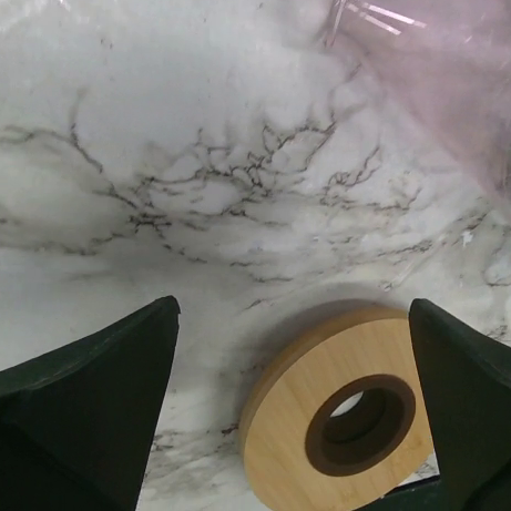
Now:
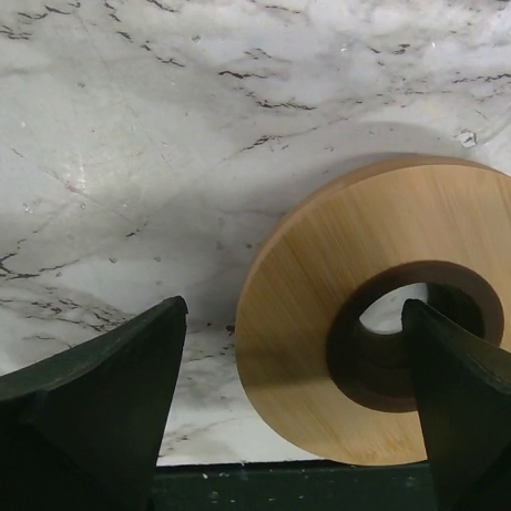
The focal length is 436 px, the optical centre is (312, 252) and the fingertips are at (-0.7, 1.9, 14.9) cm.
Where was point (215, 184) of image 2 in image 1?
[221, 334]
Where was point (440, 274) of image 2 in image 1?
[378, 382]
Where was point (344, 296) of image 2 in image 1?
[318, 405]
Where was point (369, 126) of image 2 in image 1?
[327, 286]
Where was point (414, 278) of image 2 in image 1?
[362, 387]
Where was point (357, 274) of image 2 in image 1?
[328, 390]
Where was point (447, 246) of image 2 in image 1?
[382, 365]
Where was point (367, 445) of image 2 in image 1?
[329, 502]
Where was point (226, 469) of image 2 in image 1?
out of view
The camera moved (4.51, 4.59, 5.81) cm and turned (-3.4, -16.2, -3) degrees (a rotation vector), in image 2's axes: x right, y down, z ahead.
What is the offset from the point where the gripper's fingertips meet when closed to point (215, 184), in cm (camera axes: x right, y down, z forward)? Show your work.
In image 1: (221, 334)
Lens distortion: small
Without the rotation = (221, 334) rotated by (3.4, 16.2, 3) degrees = (342, 304)
Shift in x = 342 − 215 = 127 px
Pixels from centre = 342 − 312 = 30 px
Depth = (focal length × move right − pixels from centre × move ahead) ÷ shift = (436 × 4.51 − 30 × 5.81) ÷ 127 = (1966.36 − 174.3) ÷ 127 = 1792.06 ÷ 127 = 14.1 cm
Right of the camera = (x − centre x) × depth ÷ focal length = (215 − 312) × 14.1 ÷ 436 = -3.1 cm
Down from the camera = (y − centre y) × depth ÷ focal length = (184 − 252) × 14.1 ÷ 436 = -2.2 cm
Offset = (right, down, depth) − fingertips = (-3.1, -2.2, 14.1) − (-0.7, 1.9, 14.9) = (-2.4, -4.1, -0.8) cm
If I closed now, would that point be between the fingertips? no
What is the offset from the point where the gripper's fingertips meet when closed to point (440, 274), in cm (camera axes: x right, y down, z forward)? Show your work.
In image 1: (378, 382)
Lens distortion: small
Without the rotation = (378, 382) rotated by (3.4, 16.2, 3) degrees = (504, 371)
Shift in y = 371 − 274 = 97 px
Pixels from centre = 371 − 252 = 119 px
Depth = (focal length × move down − pixels from centre × move ahead) ÷ shift = (436 × 4.59 − 119 × 5.81) ÷ 97 = (2001.24 − 691.39) ÷ 97 = 1309.85 ÷ 97 = 13.5 cm
Right of the camera = (x − centre x) × depth ÷ focal length = (440 − 312) × 13.5 ÷ 436 = 4.0 cm
Down from the camera = (y − centre y) × depth ÷ focal length = (274 − 252) × 13.5 ÷ 436 = 0.7 cm
Offset = (right, down, depth) − fingertips = (4.0, 0.7, 13.5) − (-0.7, 1.9, 14.9) = (4.7, -1.2, -1.4) cm
If I closed now, would that point be between the fingertips? no
